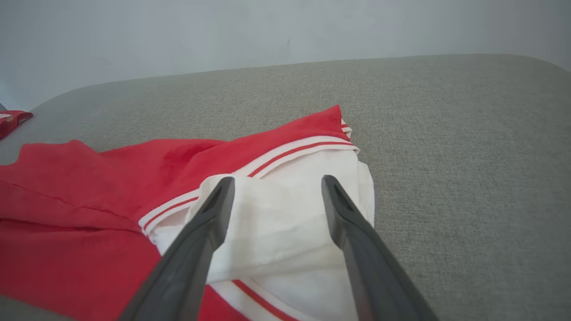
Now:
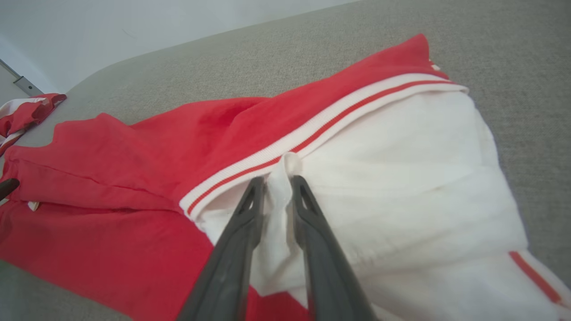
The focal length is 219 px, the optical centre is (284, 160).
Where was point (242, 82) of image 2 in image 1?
[206, 124]
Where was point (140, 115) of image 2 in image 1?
[110, 143]
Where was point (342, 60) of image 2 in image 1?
[287, 115]
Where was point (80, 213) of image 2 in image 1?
[44, 231]
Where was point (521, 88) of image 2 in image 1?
[404, 148]
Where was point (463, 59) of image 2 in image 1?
[371, 123]
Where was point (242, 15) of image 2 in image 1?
[217, 57]
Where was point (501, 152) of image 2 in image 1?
[382, 194]
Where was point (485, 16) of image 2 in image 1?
[395, 90]
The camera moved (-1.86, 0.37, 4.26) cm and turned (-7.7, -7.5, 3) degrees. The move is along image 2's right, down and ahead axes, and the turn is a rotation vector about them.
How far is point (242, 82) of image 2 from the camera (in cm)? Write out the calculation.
Match in image 1: (206, 124)
Lens distortion: small
Without the rotation = (206, 124) rotated by (7.7, 7.5, -3) degrees = (233, 98)
Parallax in y = 98 − 82 = 16 px
Pixels from centre = 98 − 160 = -62 px
Depth = (focal length × move down − pixels from centre × move ahead) ÷ parallax = (219 × 0.37 − (-62) × 4.26) ÷ 16 = (81.03 − (-264.12)) ÷ 16 = 345.15 ÷ 16 = 21.6 cm
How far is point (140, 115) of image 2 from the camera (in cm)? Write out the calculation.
Match in image 1: (110, 143)
Lens distortion: small
Without the rotation = (110, 143) rotated by (7.7, 7.5, -3) degrees = (149, 124)
Parallax in x = 149 − 140 = 9 px, too small to triangulate
Estimated depth ≈ 23.6 cm
